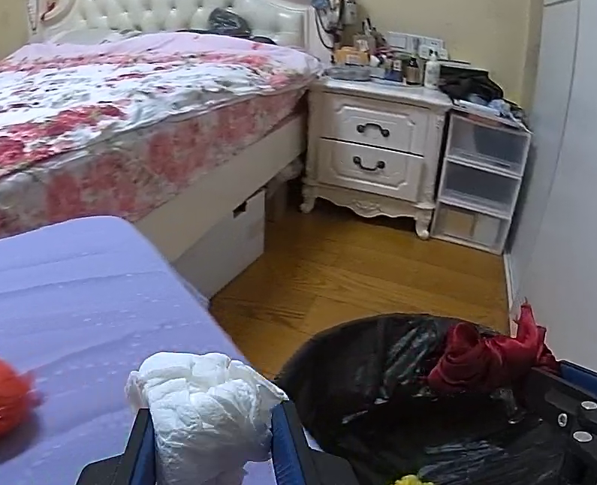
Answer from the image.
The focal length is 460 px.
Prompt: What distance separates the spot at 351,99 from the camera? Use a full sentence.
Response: From the lens, the spot at 351,99 is about 1.67 m away.

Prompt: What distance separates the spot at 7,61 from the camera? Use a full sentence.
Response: From the lens, the spot at 7,61 is about 1.97 m away.

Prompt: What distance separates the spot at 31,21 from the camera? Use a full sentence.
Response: From the lens, the spot at 31,21 is about 2.31 m away.

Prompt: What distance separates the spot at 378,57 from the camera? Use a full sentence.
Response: From the lens, the spot at 378,57 is about 1.85 m away.

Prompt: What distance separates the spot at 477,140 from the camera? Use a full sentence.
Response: From the lens, the spot at 477,140 is about 1.64 m away.

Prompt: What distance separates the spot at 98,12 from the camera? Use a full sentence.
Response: From the lens, the spot at 98,12 is about 2.16 m away.

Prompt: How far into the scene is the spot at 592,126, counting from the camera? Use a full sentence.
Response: The spot at 592,126 is at a depth of 0.86 m.

